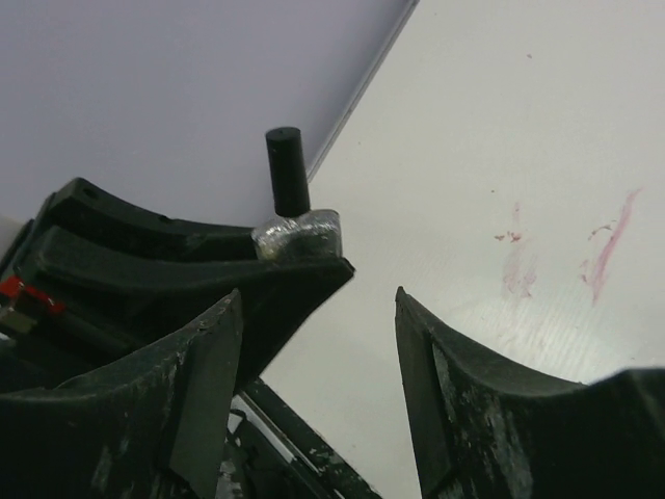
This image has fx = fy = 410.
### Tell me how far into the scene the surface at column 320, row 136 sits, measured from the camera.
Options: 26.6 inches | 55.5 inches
26.6 inches

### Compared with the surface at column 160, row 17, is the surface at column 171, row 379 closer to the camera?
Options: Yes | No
Yes

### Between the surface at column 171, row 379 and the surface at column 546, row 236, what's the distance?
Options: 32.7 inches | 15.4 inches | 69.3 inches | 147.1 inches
15.4 inches

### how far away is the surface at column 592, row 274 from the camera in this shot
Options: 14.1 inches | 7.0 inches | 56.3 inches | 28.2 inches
14.1 inches

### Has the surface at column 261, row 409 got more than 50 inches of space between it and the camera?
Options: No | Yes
No

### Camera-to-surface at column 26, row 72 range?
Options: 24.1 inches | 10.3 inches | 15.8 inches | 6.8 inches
15.8 inches

